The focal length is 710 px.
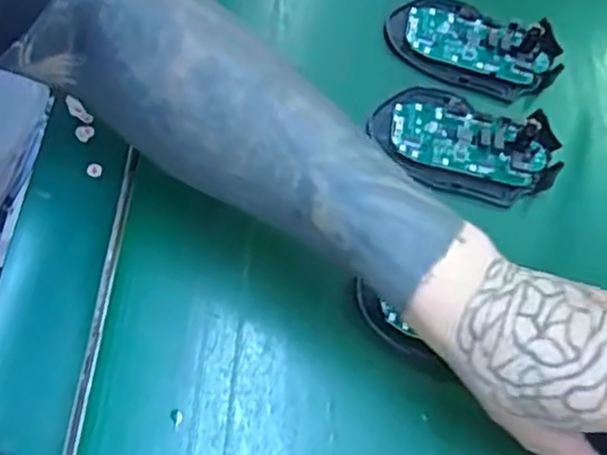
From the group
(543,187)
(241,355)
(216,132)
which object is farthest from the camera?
(543,187)

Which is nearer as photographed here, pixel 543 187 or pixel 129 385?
pixel 129 385

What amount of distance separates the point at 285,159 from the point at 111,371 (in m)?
0.138

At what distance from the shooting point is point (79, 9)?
309 millimetres

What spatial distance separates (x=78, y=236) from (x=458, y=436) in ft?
0.737

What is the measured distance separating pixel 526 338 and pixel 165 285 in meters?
0.184

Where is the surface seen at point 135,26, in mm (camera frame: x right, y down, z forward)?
(-74, -88, 308)

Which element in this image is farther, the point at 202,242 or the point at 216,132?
the point at 202,242

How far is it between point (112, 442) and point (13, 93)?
0.452 metres

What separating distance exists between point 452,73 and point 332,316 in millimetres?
197

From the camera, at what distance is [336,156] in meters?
0.321

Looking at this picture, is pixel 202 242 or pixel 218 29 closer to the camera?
pixel 218 29

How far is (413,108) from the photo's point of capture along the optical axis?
0.450m

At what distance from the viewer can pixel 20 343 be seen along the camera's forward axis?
0.337m

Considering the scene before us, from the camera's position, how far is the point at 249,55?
1.055ft

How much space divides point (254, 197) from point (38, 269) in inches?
4.86

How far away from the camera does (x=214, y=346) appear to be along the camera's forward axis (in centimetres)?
35.8

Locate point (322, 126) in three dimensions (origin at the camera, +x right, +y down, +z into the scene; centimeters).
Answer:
(0.9, -4.6, 32.6)

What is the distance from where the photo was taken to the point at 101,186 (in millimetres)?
390

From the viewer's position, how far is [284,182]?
0.319m

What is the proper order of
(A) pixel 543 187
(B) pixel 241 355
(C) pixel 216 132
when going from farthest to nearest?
(A) pixel 543 187 > (B) pixel 241 355 > (C) pixel 216 132

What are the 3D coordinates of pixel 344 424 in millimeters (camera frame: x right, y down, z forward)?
(20, 97, 347)

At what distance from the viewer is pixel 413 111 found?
44.8 centimetres
